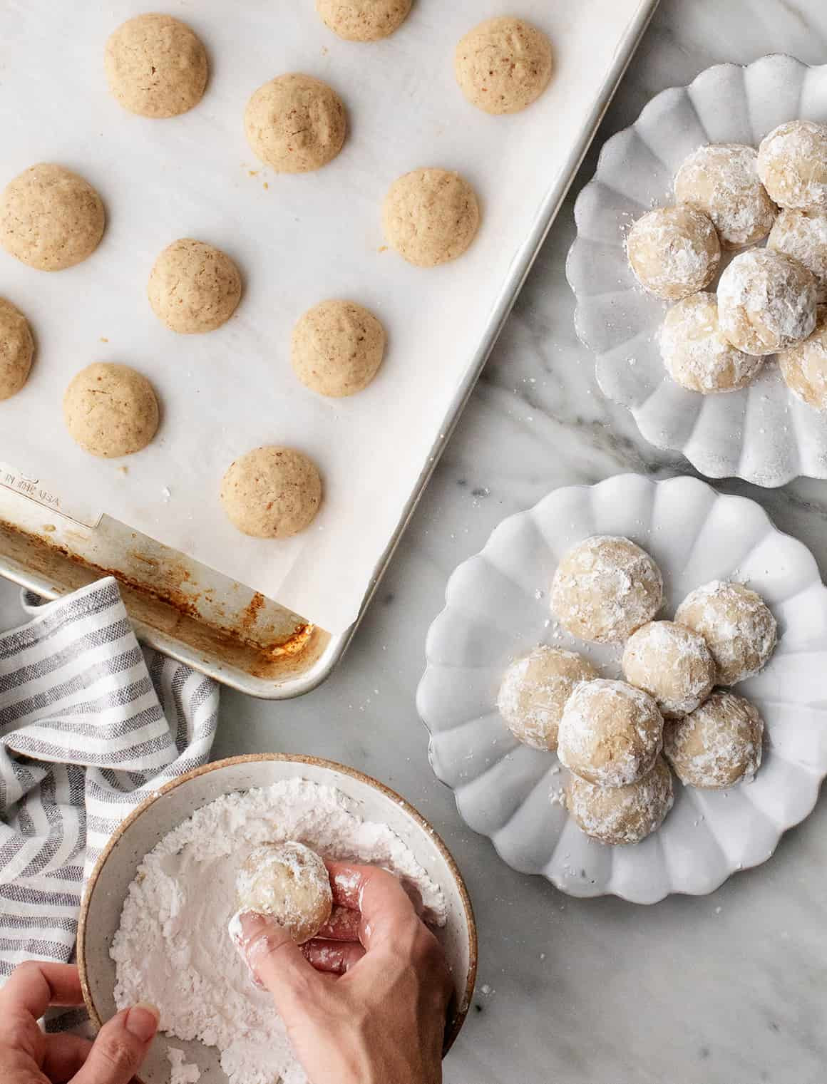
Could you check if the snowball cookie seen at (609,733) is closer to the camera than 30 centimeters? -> no
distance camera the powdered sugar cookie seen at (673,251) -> 57.5 centimeters, roughly.
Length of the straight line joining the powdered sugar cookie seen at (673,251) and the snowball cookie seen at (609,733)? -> Estimated: 17.9 centimeters.
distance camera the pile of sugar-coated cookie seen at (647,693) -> The depth is 58.4 centimeters.
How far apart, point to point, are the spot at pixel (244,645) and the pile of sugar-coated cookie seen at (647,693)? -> I get 16.7 centimeters.
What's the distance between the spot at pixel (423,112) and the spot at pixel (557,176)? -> roughly 6.3 centimeters
